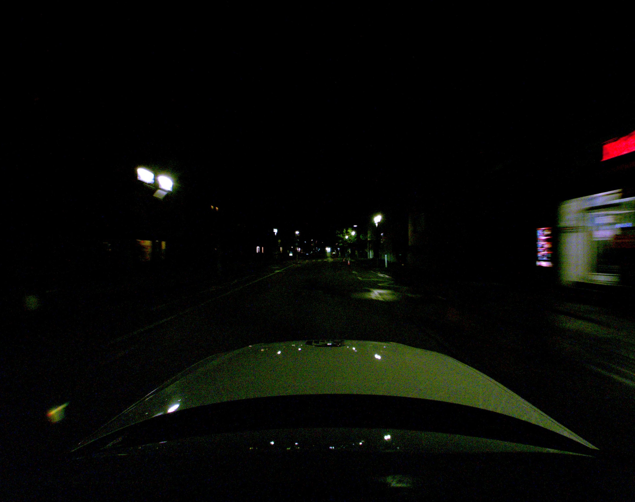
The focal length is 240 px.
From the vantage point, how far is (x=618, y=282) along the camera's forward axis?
5.86 m

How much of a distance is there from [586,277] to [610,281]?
4.76 feet

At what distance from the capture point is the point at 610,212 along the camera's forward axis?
23.9ft

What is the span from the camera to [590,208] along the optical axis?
22.8ft

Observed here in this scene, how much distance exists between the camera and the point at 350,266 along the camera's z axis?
23360mm

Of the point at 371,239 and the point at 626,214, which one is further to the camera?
the point at 371,239

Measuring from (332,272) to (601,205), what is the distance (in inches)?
500

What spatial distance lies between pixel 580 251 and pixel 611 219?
1.88m

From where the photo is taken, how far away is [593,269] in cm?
755

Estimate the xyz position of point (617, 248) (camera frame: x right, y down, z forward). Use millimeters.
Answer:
(7349, -18, 5903)

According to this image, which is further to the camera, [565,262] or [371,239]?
[371,239]

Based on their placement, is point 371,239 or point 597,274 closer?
point 597,274

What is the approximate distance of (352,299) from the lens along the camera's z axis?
7438 millimetres

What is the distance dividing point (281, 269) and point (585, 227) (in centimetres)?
1824

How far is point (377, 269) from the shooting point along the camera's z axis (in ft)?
62.7

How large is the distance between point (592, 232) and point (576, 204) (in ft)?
3.14

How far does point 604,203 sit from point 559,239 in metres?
1.67

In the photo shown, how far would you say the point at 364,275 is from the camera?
47.4 feet

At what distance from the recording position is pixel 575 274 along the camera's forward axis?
7.20 meters

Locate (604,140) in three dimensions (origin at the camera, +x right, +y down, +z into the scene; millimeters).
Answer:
(3041, -1157, 2560)

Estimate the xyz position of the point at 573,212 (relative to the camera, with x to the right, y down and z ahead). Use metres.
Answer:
(7.64, -1.11, 7.22)
